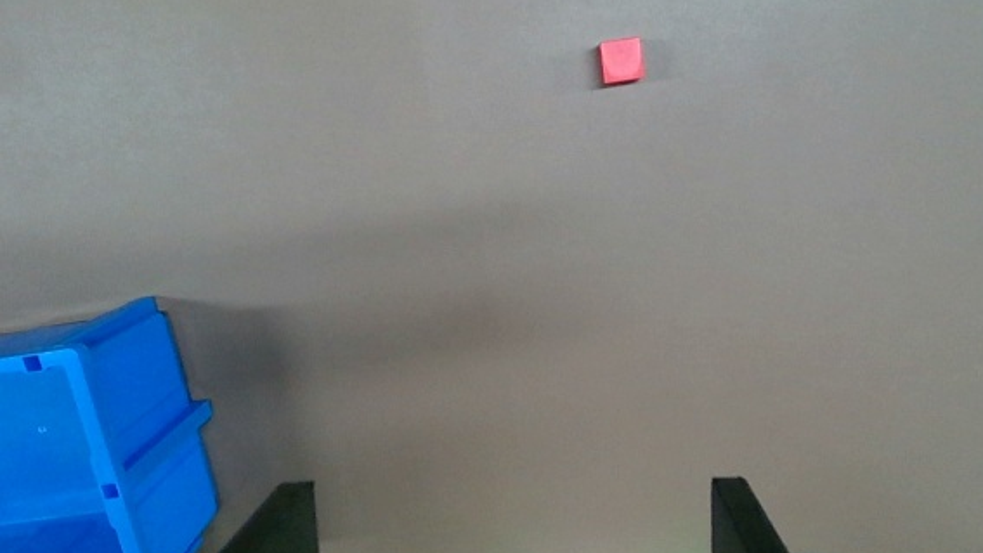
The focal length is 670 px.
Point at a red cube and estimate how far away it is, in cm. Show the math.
Position in the image: (623, 59)
Endpoints: (618, 38), (624, 83)
Apparent span = √((624 - 618)² + (83 - 38)²) = 45 px
Real span ≈ 3.9 cm
Distance = focal length · real span / apparent span = 670 · 3.9 / 45 = 58.1 cm
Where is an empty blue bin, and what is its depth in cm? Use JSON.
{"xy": [122, 399], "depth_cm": 57.0}
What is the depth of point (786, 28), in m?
0.606
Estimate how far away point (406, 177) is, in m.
0.635
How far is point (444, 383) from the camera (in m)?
0.681
